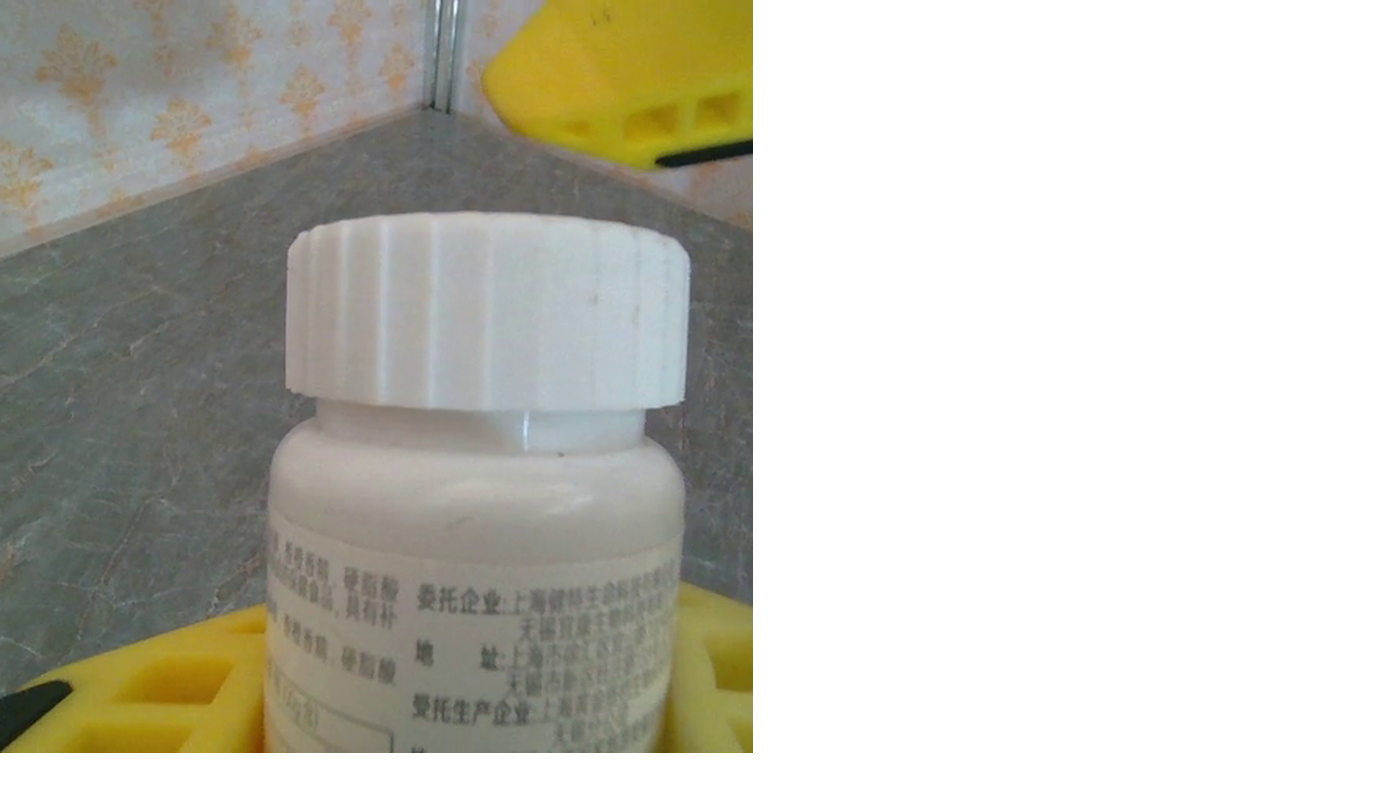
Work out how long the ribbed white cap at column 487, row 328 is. 1.7 inches
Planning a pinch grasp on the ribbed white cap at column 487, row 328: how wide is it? 0.7 inches
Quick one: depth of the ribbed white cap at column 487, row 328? 2.1 inches
